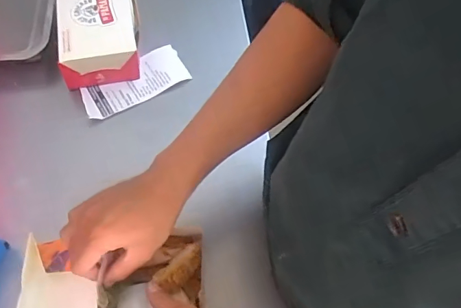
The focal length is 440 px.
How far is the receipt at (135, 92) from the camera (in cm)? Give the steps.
Edge pixels: (84, 108), (181, 60)
True size ≈ 16.3 cm
Size in pixels = √((181 − 84)² + (108 − 60)²) = 108 px
Distance from the camera = focal length × true size / size in pixels = 440 × 16.3 / 108 = 66.4 cm
